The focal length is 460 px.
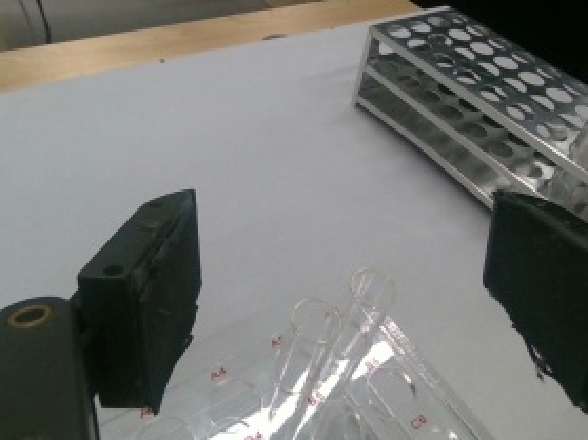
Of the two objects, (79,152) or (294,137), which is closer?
(79,152)

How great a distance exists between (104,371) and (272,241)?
21.9 cm

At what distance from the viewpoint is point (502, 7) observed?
3.637 feet

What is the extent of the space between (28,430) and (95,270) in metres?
0.027

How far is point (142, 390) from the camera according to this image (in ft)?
0.233

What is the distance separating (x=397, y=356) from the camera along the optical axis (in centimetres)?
24.5

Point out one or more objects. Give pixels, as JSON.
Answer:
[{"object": "clear plastic rack", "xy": [420, 428]}]

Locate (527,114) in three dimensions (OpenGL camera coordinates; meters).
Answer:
(0.152, 0.069, -0.295)

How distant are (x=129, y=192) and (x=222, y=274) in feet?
0.294

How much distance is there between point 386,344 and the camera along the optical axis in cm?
25.0

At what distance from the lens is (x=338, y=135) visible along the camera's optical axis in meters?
0.373

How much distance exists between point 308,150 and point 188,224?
0.892 feet

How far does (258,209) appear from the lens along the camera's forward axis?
0.305 metres

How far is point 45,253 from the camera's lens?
10.23 inches

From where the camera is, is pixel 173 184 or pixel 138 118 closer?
pixel 173 184

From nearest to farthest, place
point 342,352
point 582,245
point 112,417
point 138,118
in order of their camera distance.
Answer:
point 582,245 < point 112,417 < point 342,352 < point 138,118

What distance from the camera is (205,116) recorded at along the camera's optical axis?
368 mm

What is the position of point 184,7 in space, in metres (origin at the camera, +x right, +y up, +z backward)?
(-0.490, 0.954, -2.034)
